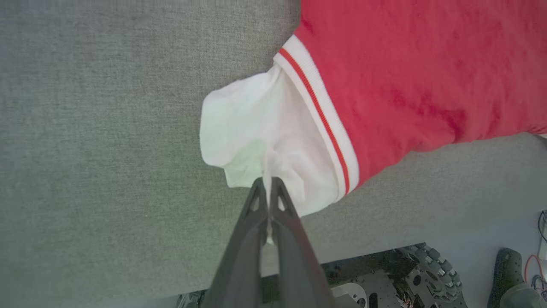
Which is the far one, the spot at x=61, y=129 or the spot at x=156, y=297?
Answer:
The spot at x=156, y=297
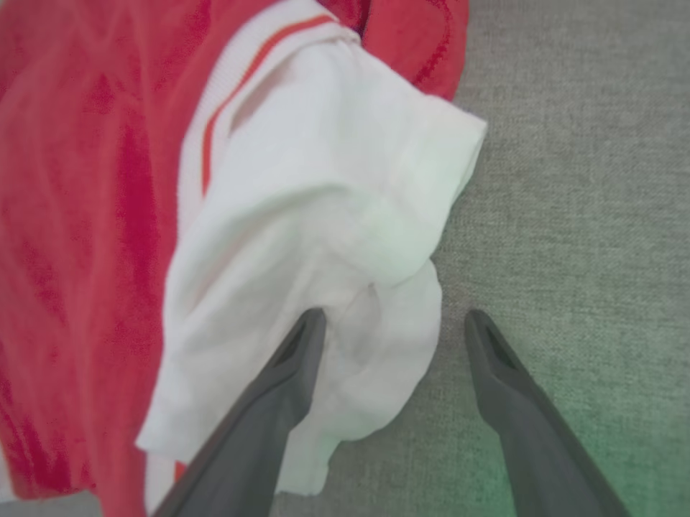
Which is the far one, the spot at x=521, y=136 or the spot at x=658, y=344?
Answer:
The spot at x=521, y=136
